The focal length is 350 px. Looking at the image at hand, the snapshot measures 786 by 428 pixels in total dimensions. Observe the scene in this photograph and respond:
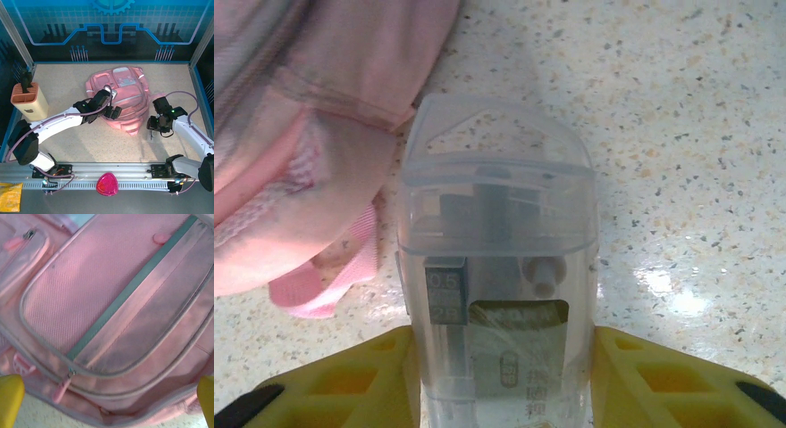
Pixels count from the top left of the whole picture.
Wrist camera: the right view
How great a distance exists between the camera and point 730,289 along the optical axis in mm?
159

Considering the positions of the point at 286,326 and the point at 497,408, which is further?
the point at 286,326

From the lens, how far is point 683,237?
0.513 ft

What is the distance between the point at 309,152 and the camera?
0.362 ft

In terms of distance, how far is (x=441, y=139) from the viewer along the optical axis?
0.159 m

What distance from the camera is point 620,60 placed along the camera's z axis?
14.2cm

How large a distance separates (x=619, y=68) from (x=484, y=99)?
2.28 inches

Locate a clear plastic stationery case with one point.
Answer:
(496, 259)

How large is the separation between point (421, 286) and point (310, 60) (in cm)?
7.4

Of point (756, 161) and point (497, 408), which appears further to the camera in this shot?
point (756, 161)

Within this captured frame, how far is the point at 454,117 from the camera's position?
15.6 cm

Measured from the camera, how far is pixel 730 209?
0.150m

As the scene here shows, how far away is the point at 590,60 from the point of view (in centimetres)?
14.4

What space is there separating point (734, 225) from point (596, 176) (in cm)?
6.4

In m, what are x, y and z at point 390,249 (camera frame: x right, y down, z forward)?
(-0.057, 0.016, 0.179)

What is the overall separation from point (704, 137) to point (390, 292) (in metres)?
0.167

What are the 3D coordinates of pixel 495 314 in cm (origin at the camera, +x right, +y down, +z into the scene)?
(-0.2, 2.4, 8.5)
